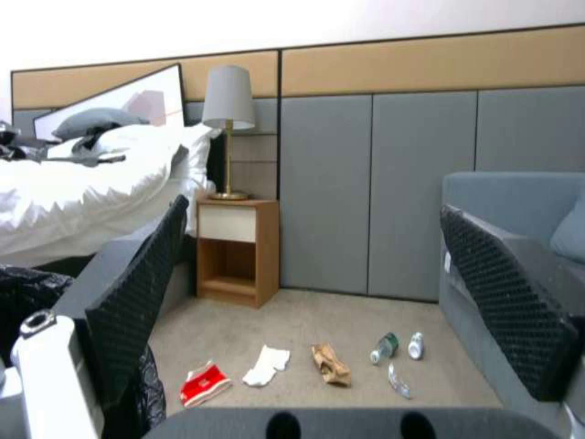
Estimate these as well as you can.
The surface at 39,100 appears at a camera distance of seven feet.
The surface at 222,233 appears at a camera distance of five feet.
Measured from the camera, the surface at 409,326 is five feet away.
